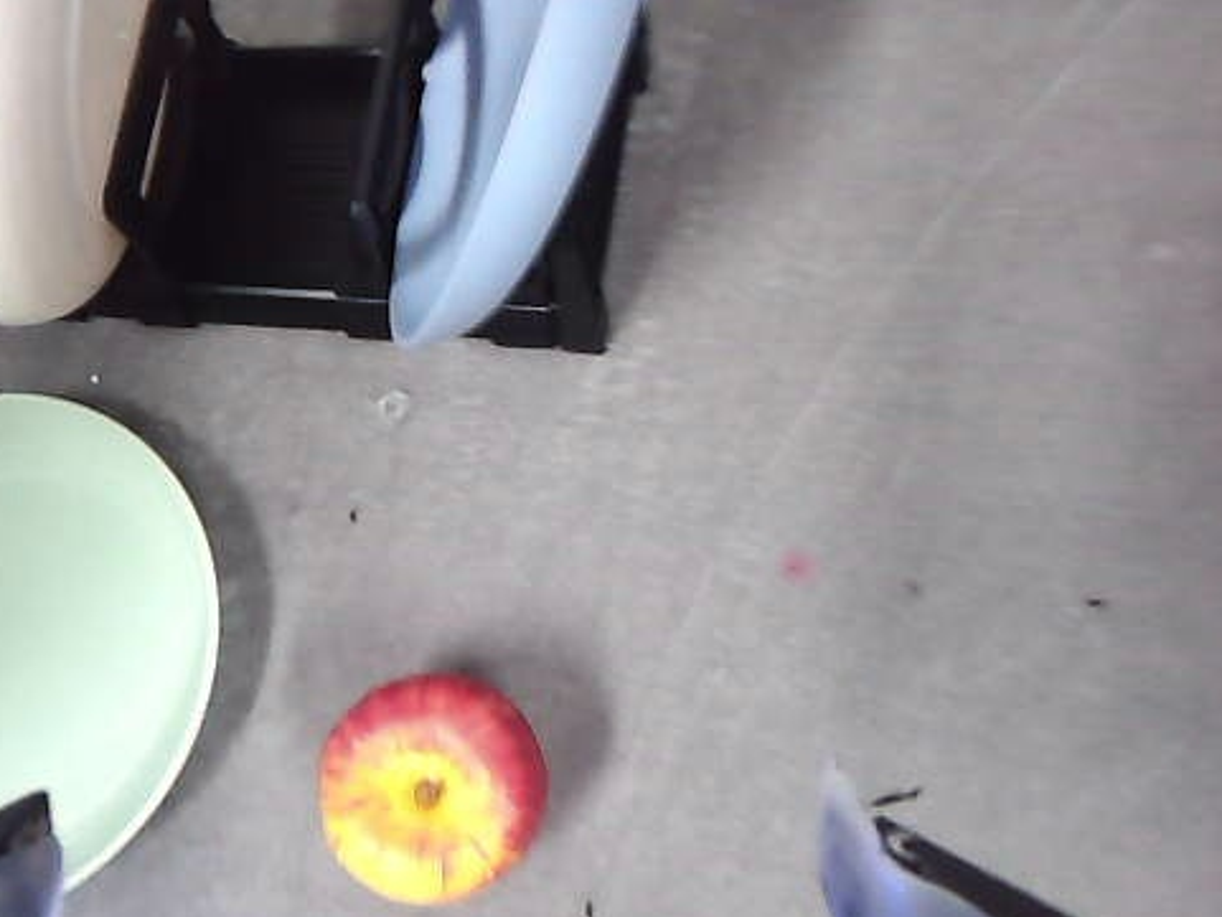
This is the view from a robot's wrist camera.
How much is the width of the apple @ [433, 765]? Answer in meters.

Around 0.07 meters, I'd say.

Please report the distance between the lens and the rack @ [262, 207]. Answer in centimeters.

Somewhere near 46 centimeters.

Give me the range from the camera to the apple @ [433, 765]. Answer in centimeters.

About 34 centimeters.

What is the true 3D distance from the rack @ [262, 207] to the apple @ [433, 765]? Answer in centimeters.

Roughly 25 centimeters in a straight line.

